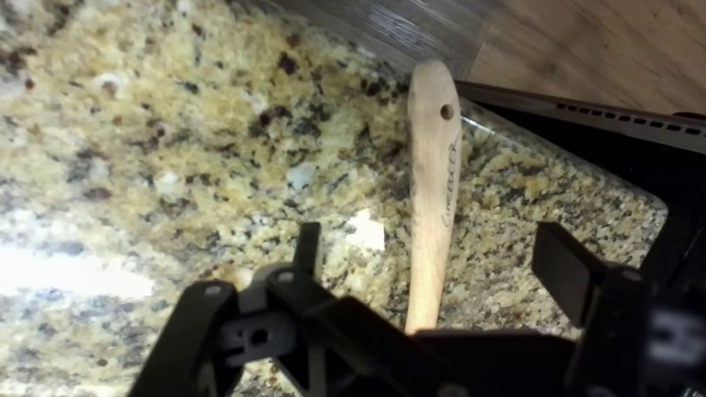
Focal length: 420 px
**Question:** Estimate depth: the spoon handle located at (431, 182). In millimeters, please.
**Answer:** 173 millimeters, roughly.

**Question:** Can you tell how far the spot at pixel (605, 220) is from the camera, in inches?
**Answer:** Approximately 10.3 inches.

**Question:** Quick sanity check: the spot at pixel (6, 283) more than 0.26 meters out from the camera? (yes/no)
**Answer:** No

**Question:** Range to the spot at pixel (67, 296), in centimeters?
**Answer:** I'd say 15.5 centimeters.

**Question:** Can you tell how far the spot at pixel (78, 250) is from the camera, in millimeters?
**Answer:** The depth is 151 millimeters.

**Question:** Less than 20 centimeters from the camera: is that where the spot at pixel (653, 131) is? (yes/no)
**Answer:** No

